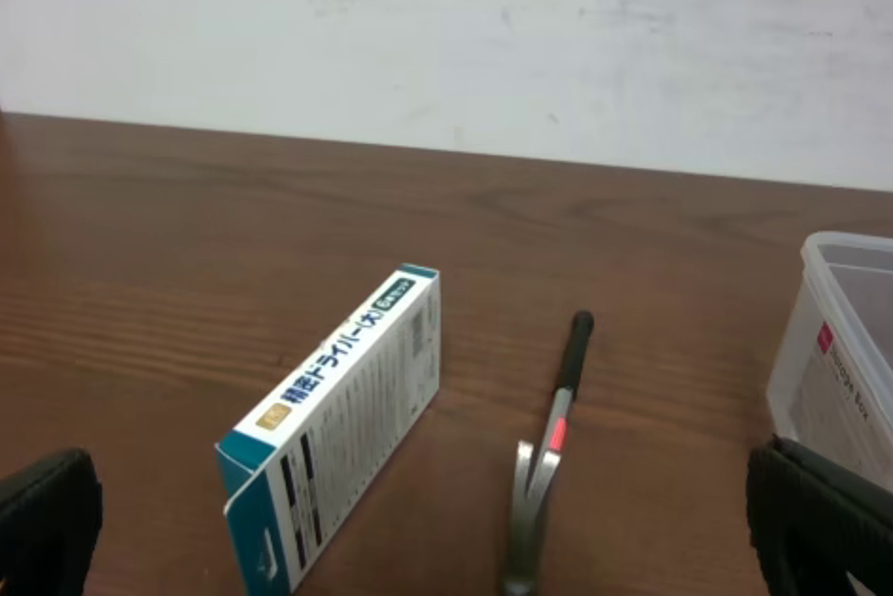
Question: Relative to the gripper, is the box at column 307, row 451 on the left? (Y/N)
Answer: Y

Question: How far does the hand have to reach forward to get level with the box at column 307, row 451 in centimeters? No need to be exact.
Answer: 10 cm

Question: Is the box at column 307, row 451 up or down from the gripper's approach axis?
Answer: down

